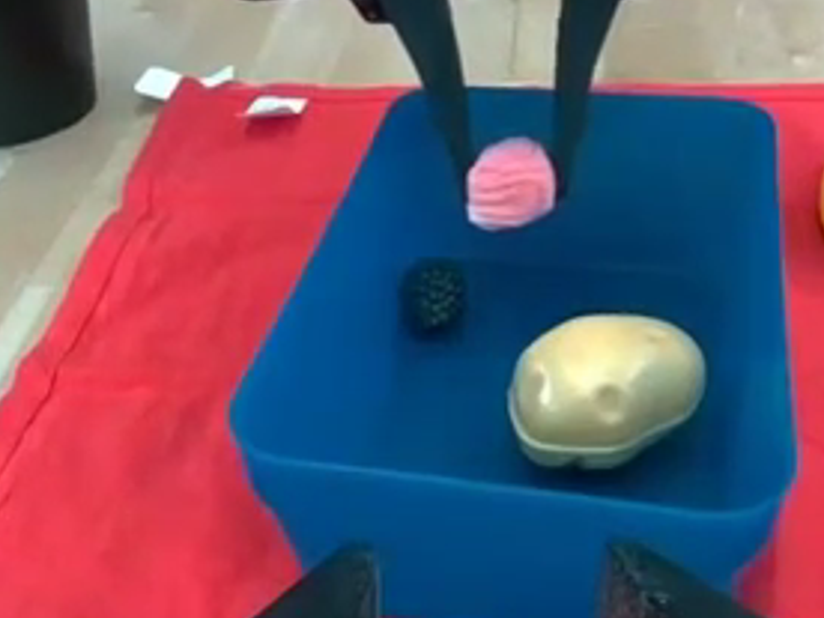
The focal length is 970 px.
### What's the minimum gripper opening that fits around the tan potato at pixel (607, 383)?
About 5.4 centimeters

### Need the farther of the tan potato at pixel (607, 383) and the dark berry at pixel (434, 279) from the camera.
The dark berry

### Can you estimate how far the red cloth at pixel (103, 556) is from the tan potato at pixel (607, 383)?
About 15.1 centimeters

